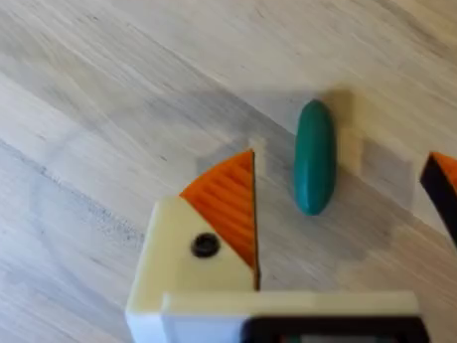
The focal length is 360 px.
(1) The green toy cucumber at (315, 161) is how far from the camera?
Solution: 0.280 meters
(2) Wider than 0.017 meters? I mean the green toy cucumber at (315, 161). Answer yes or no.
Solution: yes
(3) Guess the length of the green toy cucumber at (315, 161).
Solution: 0.091 meters
